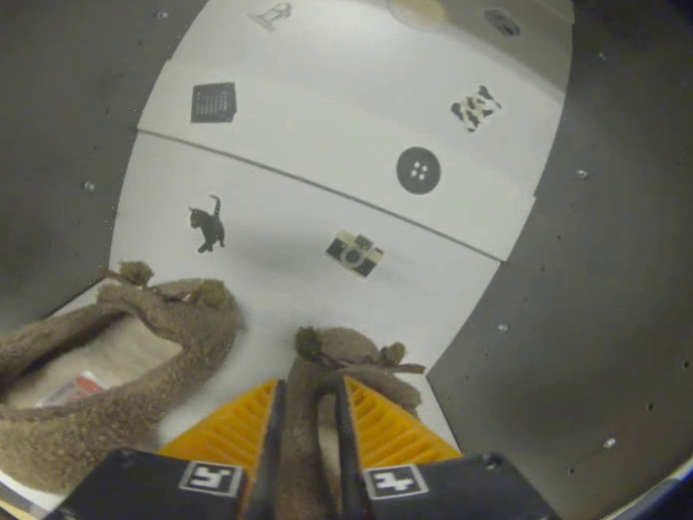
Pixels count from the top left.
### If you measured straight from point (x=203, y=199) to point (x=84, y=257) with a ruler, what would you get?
11.7 cm

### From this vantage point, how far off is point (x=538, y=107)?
22.7 cm

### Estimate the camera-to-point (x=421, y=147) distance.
23.1 cm

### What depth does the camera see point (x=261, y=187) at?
22.9 cm

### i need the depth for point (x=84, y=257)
19.3 cm

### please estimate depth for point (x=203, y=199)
22.7 cm

